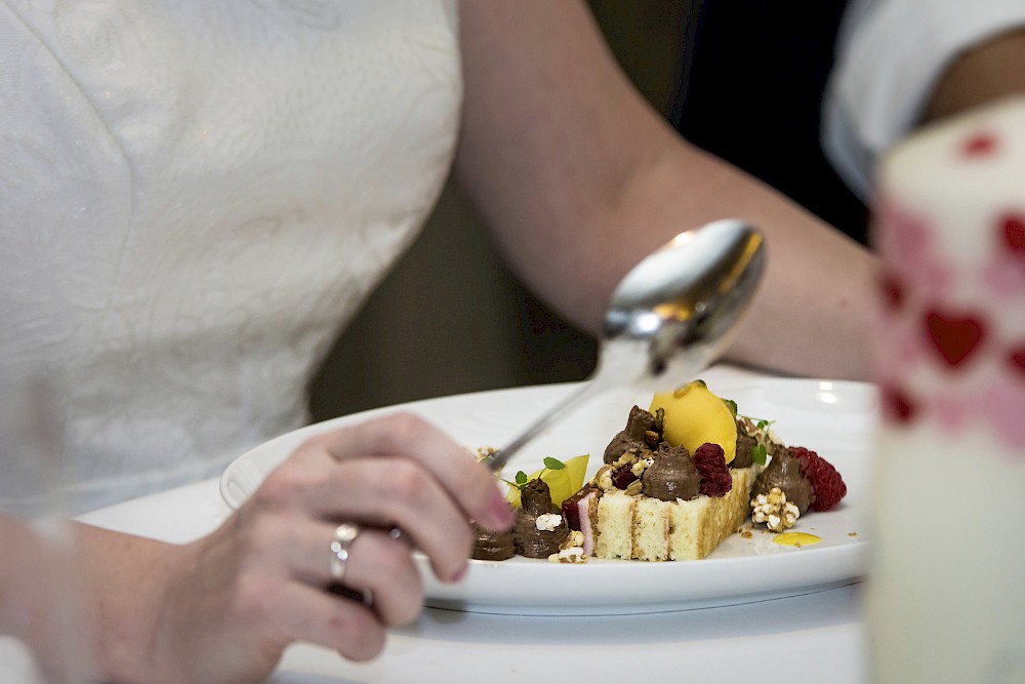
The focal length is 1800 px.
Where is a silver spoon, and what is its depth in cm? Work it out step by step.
Pixel: (668, 315)
Edge pixels: (494, 471), (759, 233)
Apparent size = sqrt((759 - 494)**2 + (471 - 233)**2) = 356 px
Real size ~ 11.2 cm
Depth = focal length * real size / apparent size = 1800 * 11.2 / 356 = 56.6 cm
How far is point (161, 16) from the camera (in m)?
0.839
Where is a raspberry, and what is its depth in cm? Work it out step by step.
Pixel: (820, 478)
Edge pixels: (801, 446), (835, 505)
Apparent size = sqrt((835 - 801)**2 + (505 - 446)**2) = 68 px
Real size ~ 2.7 cm
Depth = focal length * real size / apparent size = 1800 * 2.7 / 68 = 71.5 cm
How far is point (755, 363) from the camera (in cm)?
91.6
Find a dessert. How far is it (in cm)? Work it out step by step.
Pixel: (671, 485)
Edge pixels: (518, 516), (825, 460)
Apparent size = sqrt((825 - 518)**2 + (516 - 460)**2) = 312 px
Real size ~ 12.0 cm
Depth = focal length * real size / apparent size = 1800 * 12.0 / 312 = 69.2 cm
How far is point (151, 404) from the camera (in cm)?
88.4
